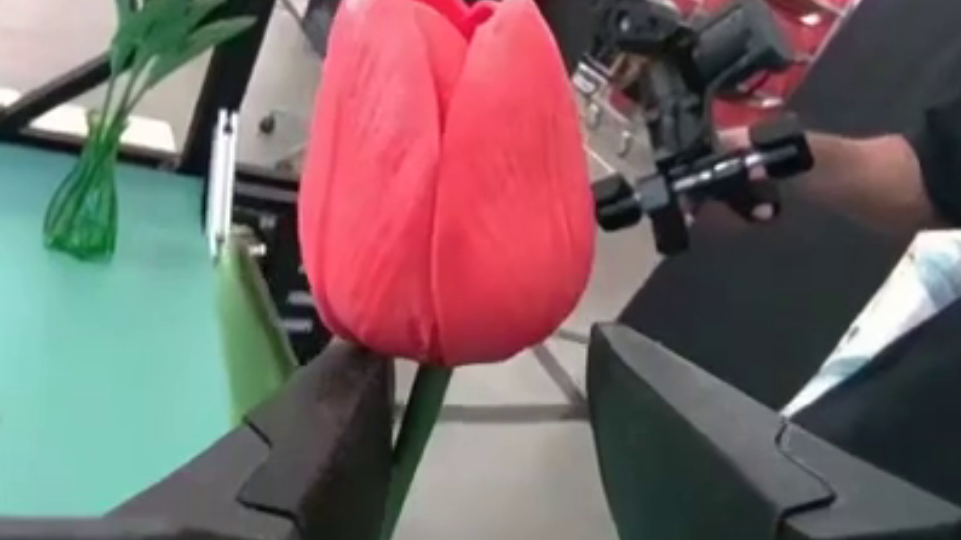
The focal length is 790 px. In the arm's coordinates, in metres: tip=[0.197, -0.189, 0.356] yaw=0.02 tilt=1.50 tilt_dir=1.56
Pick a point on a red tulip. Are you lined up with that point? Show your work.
Red tulip: pixel (446, 148)
Spot straight below the gripper: (501, 364)
Offset right in the image: about -0.020 m
Offset up in the image: about -0.001 m
Image right, in the arm's axes = (cos(yaw), sin(yaw)) = (cos(0.02), sin(0.02)) = (1.000, 0.020)
Image up, in the arm's axes = (-sin(yaw), cos(yaw)) = (-0.020, 1.000)
Move = offset right * image right + offset up * image up = -0.020 * (1.000, 0.020) + (-0.001) * (-0.020, 1.000) = (-0.020, -0.001) m
Target = tip + move = (0.197, -0.189) + (-0.020, -0.001) = (0.177, -0.190) m
Distance to move = sqrt((-0.020)^2 + (-0.001)^2) = 0.02002 m
Lined up (within 0.02 m)? 0.02002 >= 0.02, so no
